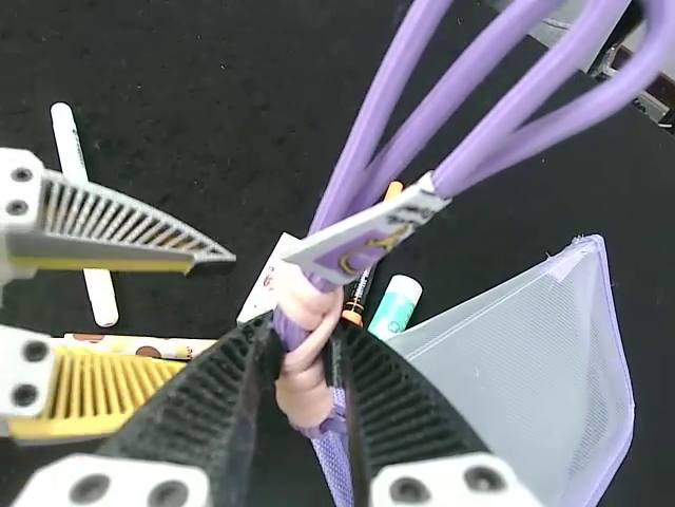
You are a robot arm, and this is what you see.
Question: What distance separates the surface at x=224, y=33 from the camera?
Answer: about 335 mm

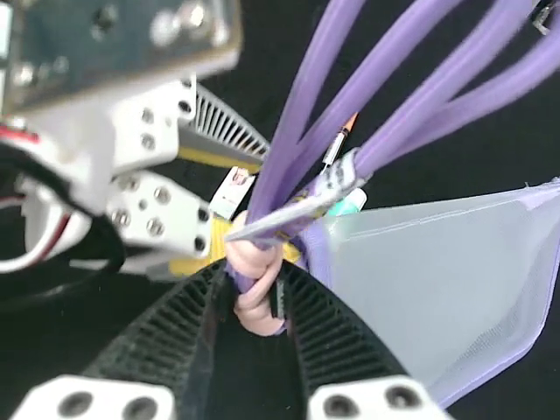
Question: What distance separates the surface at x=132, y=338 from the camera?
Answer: about 87 mm

